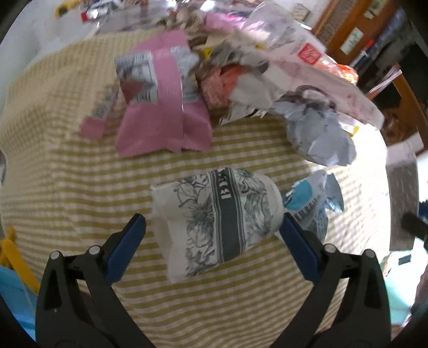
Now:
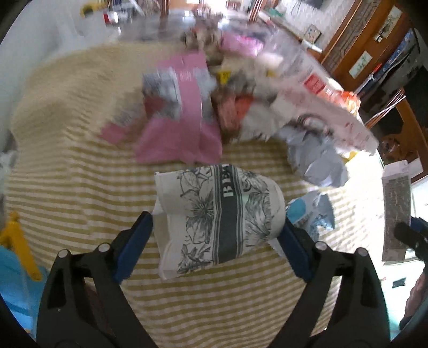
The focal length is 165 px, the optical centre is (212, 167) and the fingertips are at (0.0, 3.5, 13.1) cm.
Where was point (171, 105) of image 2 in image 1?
[147, 87]
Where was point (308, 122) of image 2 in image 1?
[307, 94]
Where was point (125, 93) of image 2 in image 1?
[104, 85]
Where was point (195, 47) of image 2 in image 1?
[176, 28]
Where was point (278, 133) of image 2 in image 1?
[274, 108]
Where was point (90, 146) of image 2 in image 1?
[72, 147]
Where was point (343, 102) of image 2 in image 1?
[341, 74]
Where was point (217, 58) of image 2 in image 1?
[200, 37]
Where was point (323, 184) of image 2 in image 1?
[329, 163]
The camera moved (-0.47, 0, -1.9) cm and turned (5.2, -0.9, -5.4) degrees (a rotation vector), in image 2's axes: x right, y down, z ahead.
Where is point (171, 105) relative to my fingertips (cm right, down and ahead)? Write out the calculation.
In image 1: (147, 87)
Lens distortion: too large to triangulate
Estimated depth ≈ 11.6 cm
Right of the camera ≈ -3.2 cm
Down from the camera ≈ -4.7 cm
From the fingertips = (right, down, depth) − fingertips = (-3.2, -4.7, 11.6) − (0.0, 3.5, 13.1) = (-3.2, -8.2, -1.5) cm
Is that point where the fingertips would close? no
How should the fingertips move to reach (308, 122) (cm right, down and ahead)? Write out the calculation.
In image 1: (307, 94)
Lens distortion: too large to triangulate
Estimated depth ≈ 14.2 cm
Right of the camera ≈ 9.6 cm
Down from the camera ≈ -4.6 cm
From the fingertips = (right, down, depth) − fingertips = (9.6, -4.6, 14.2) − (0.0, 3.5, 13.1) = (9.6, -8.1, 1.1) cm
Is that point where the fingertips would close? no
